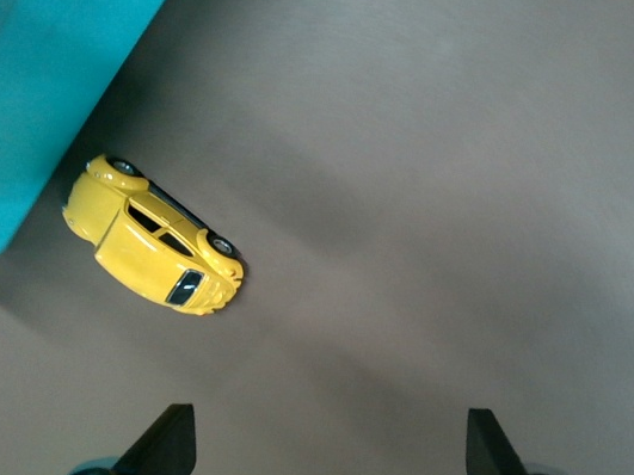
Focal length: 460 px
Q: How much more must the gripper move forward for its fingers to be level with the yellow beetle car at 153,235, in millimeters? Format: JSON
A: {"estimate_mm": 83}
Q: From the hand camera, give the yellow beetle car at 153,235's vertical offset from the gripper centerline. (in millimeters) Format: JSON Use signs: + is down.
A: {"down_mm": -68}
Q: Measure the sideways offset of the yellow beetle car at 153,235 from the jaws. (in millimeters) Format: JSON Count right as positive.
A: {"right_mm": -98}
